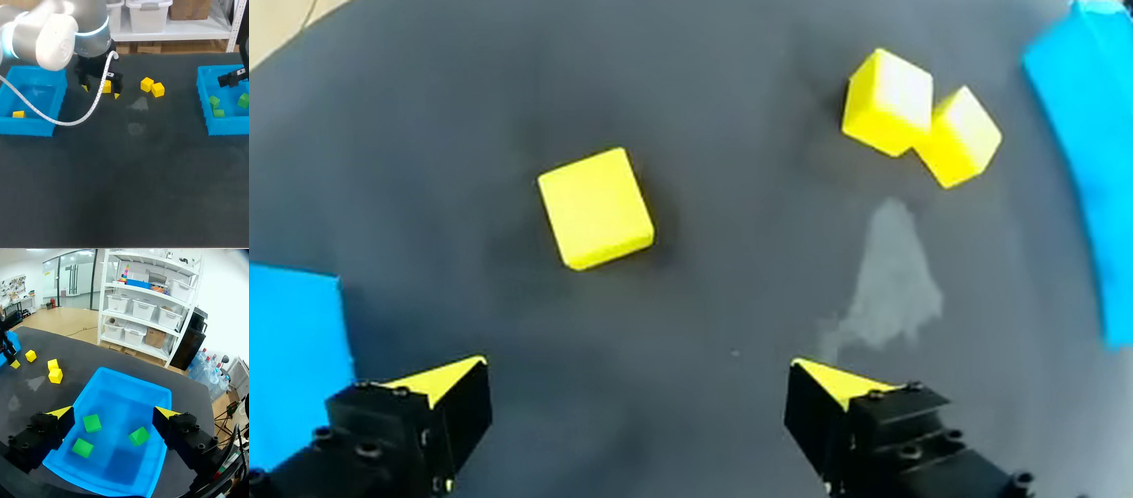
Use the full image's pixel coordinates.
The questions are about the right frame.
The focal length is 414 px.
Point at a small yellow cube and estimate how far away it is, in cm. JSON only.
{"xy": [592, 206], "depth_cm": 12.9}
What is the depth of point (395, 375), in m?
0.15
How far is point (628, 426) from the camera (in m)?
0.14
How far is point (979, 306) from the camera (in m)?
0.15
